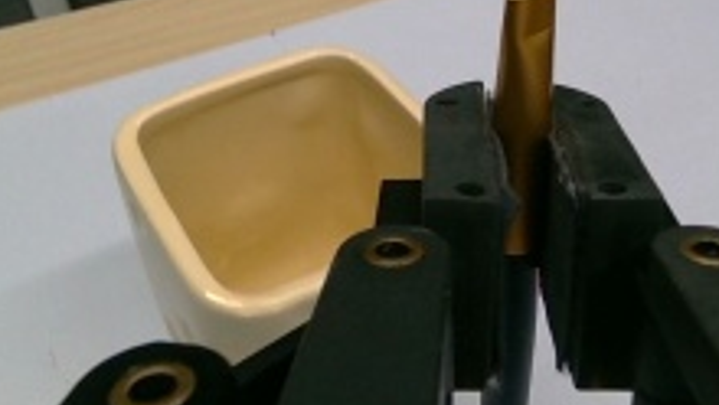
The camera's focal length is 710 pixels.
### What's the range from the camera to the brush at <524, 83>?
From the lens, the brush at <524, 83> is about 95 mm away.

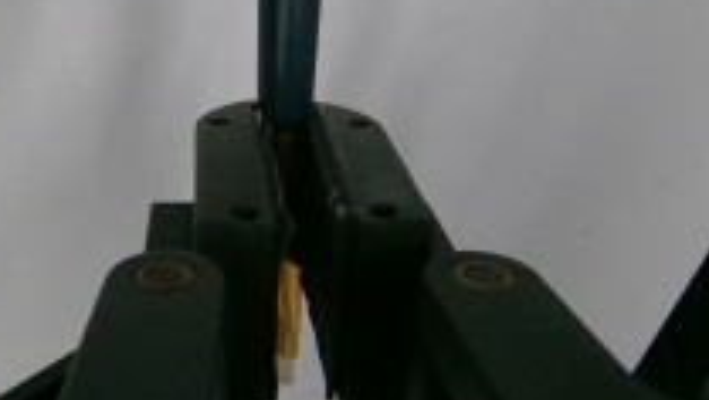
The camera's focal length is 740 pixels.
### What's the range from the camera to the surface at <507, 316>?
From the lens, the surface at <507, 316> is about 71 mm away.

